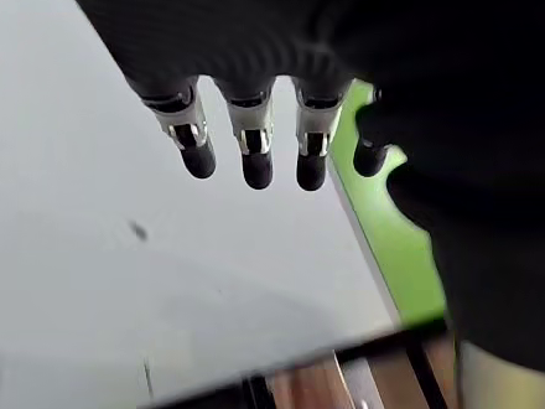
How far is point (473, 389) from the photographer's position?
105 millimetres

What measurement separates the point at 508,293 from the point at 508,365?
3.3 cm

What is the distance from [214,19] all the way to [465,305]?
0.081m

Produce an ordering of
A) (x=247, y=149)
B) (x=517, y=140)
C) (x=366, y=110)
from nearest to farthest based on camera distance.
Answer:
(x=517, y=140) → (x=366, y=110) → (x=247, y=149)

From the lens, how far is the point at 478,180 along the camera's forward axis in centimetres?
6.3

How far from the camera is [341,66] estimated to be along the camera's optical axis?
7.0cm

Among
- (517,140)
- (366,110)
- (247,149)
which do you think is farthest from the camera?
(247,149)

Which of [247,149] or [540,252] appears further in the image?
[247,149]

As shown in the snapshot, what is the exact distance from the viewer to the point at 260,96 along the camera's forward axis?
13.3cm

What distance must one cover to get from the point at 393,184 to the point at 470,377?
2.58 inches

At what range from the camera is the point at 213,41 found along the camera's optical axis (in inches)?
2.99

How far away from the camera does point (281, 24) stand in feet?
0.219

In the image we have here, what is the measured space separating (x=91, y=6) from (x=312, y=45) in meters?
0.043

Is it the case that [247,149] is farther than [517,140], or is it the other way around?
[247,149]

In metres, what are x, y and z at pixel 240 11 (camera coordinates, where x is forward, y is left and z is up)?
(0.067, 0.005, 0.032)

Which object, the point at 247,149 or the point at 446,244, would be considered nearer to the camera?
the point at 446,244

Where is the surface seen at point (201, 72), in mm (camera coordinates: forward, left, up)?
(88, 16, 29)

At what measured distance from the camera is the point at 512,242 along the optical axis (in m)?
0.064

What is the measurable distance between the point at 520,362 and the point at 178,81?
4.57 inches

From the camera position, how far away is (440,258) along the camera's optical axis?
0.078m

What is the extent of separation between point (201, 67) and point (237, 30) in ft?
0.056

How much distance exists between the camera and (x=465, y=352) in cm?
10.1

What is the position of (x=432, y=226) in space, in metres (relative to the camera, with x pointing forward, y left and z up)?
(0.074, -0.031, -0.004)
